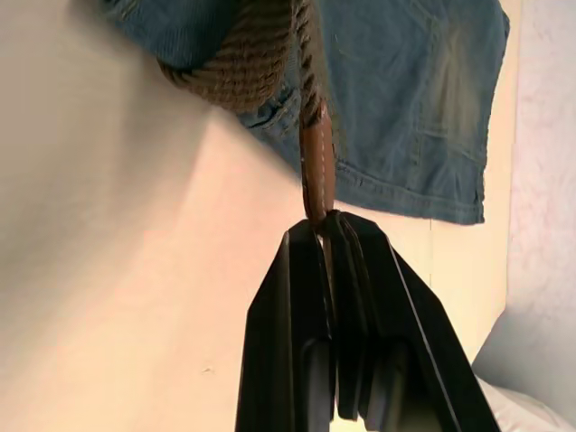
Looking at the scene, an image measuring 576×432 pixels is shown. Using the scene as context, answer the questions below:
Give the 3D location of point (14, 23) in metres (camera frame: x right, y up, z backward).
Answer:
(-0.082, 0.057, -0.105)

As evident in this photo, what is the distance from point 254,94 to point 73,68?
63 mm

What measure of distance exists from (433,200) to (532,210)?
426mm

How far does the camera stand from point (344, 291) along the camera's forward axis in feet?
0.215

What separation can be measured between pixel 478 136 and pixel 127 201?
0.455 meters

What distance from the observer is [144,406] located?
157 mm

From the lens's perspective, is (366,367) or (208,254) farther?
(208,254)

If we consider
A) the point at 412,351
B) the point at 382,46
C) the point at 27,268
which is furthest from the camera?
the point at 382,46

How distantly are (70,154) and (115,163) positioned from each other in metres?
0.015

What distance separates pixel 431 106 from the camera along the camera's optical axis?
0.350 metres

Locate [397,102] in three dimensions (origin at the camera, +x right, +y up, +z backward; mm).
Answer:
(92, 96, -299)

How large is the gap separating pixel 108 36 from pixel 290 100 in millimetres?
80

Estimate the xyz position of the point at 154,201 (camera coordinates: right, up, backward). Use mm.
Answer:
(-56, 6, -148)

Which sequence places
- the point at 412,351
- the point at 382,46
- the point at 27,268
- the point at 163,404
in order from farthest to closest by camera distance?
the point at 382,46 → the point at 163,404 → the point at 27,268 → the point at 412,351

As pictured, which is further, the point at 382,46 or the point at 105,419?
the point at 382,46

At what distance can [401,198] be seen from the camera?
331 millimetres

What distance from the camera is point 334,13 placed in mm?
227

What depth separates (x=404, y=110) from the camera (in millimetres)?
308

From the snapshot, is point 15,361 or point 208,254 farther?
point 208,254

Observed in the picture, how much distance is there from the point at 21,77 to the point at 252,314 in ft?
0.350

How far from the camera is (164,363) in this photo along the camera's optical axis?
0.161m

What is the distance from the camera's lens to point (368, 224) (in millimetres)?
80

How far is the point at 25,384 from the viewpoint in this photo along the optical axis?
123 millimetres
